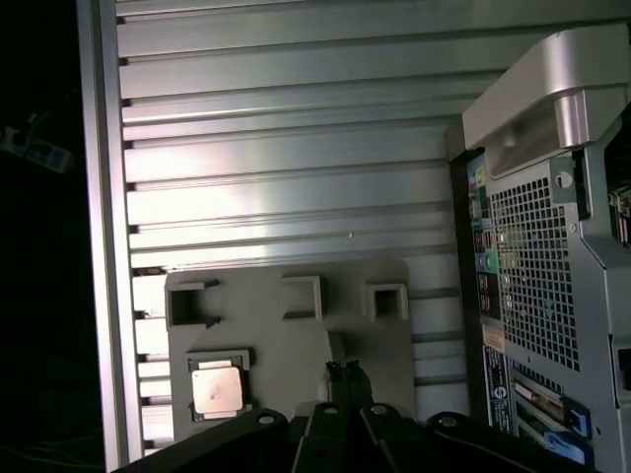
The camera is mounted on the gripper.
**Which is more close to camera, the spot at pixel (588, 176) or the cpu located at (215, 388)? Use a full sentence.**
Of the two, the spot at pixel (588, 176) and the cpu located at (215, 388), the one nearest the camera is the spot at pixel (588, 176).

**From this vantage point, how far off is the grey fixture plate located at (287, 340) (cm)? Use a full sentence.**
From the lens, the grey fixture plate located at (287, 340) is about 35 cm away.

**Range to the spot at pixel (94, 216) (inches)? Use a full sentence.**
From the lens, the spot at pixel (94, 216) is about 14 in away.

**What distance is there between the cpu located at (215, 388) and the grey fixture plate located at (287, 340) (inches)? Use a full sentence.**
The Euclidean distance from the cpu located at (215, 388) to the grey fixture plate located at (287, 340) measures 3 in.

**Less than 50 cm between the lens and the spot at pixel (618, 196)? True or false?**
true

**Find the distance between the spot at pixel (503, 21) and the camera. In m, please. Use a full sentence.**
Looking through the camera, the spot at pixel (503, 21) is about 0.36 m away.

